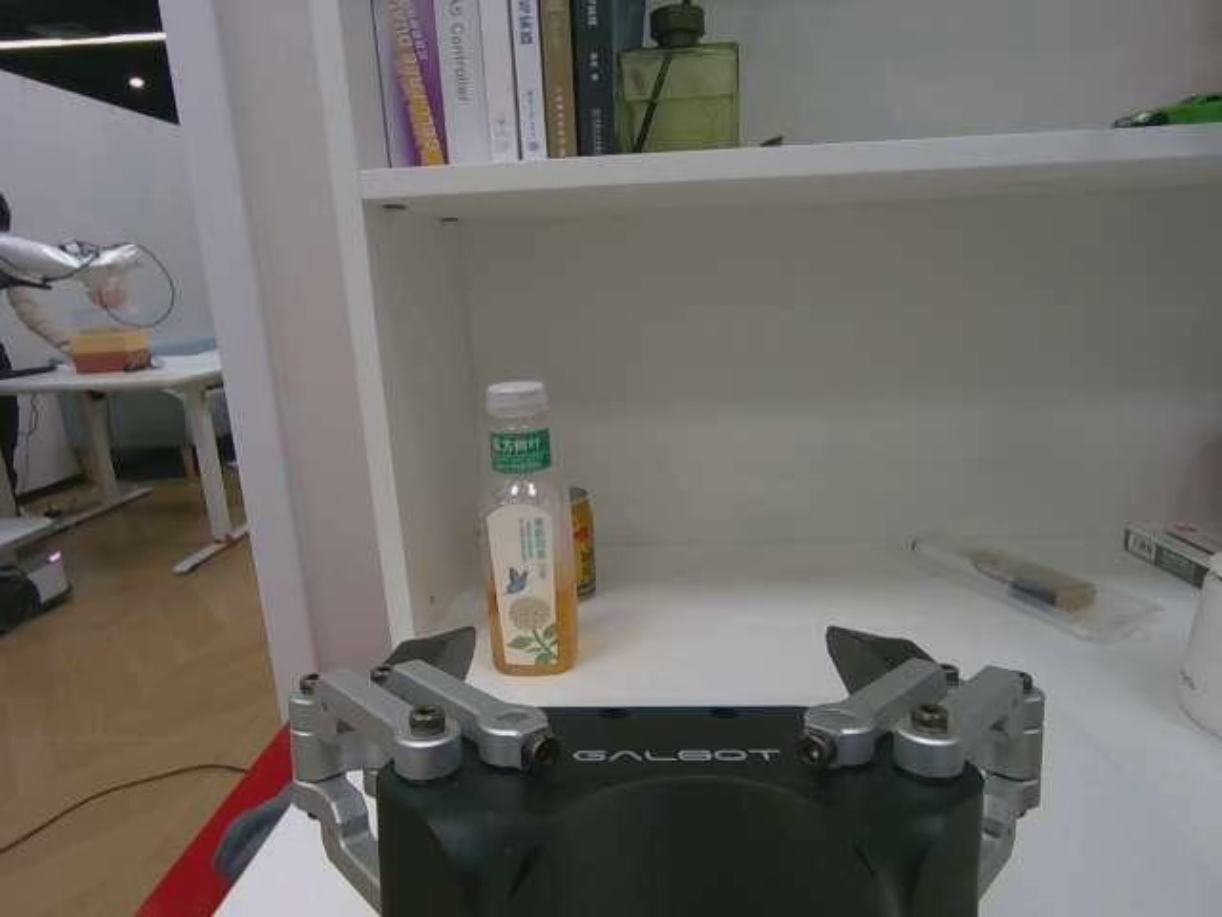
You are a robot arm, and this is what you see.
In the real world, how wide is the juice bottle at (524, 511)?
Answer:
approx. 5.8 centimetres
